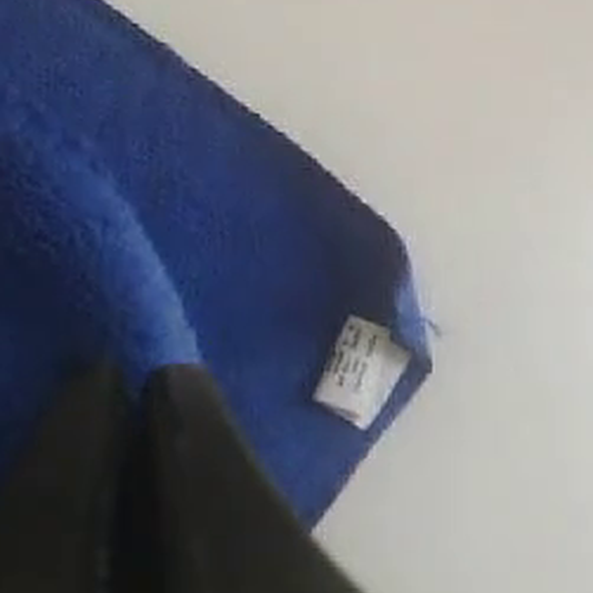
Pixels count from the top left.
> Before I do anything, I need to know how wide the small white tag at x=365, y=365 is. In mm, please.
19 millimeters
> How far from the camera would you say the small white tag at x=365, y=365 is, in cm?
33.5 centimeters
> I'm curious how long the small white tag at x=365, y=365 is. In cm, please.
2.7 centimeters
